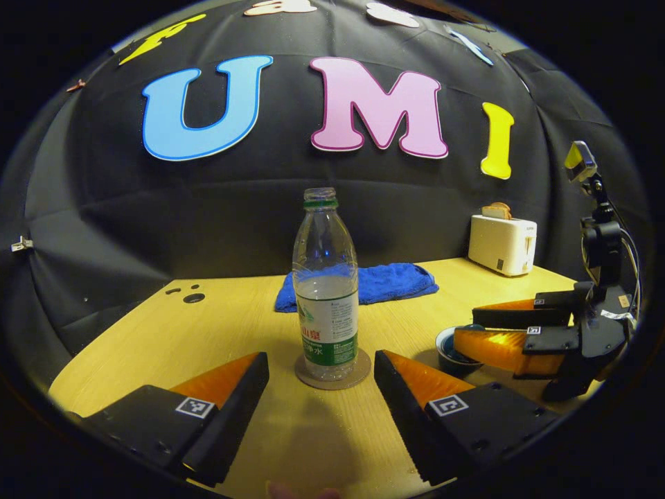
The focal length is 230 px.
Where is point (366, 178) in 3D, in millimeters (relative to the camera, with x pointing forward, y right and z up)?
(467, 76, 176)

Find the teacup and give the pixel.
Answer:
(456, 350)

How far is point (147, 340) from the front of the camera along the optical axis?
24.6 cm

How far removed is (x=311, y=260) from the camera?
0.547ft

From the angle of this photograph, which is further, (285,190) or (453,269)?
(453,269)

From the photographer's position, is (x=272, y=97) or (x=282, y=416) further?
(x=272, y=97)

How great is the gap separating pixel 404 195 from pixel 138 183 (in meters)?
0.64

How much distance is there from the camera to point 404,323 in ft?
1.05

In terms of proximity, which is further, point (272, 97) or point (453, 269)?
point (453, 269)

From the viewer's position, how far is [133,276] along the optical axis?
43.8 centimetres

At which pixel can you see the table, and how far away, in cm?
[196, 346], 25.9 cm

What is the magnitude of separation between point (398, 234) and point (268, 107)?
450 millimetres

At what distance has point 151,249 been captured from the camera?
42.9cm

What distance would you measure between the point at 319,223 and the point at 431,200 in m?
0.46

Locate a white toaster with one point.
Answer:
[502,244]

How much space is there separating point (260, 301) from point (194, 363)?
20.3cm

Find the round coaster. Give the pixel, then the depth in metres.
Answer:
(335, 382), 0.201 metres

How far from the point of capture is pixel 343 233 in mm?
174

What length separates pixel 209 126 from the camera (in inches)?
13.24

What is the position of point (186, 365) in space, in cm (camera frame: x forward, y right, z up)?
(21.4, -19.3, -17.7)

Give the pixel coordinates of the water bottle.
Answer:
[325, 291]

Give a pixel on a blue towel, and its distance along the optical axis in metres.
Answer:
(386, 284), 0.437 metres

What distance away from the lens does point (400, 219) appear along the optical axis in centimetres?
52.8
